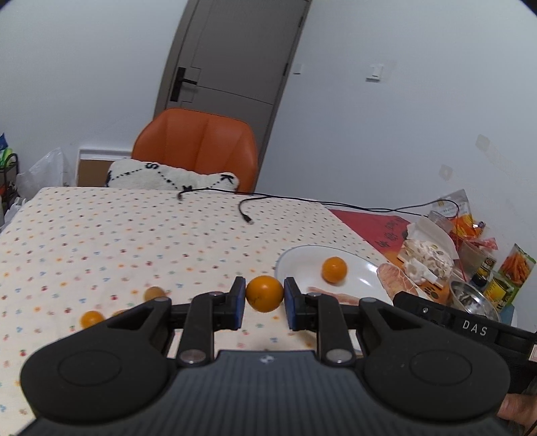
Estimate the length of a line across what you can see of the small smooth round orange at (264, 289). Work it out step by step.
Physical size ≈ 2.2 cm
Opposite edges: (264, 275), (264, 312)
Size in the image = 312 - 275 = 37 px
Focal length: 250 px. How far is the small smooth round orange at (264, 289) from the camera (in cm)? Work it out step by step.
Distance from the camera = focal length * physical size / size in the image = 250 * 2.2 / 37 = 14.9 cm
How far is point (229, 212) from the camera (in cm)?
49.3
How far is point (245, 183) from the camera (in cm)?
87.0
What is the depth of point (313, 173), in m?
1.423
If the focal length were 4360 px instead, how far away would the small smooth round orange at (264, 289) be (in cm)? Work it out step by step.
Distance from the camera = focal length * physical size / size in the image = 4360 * 2.2 / 37 = 259.2 cm
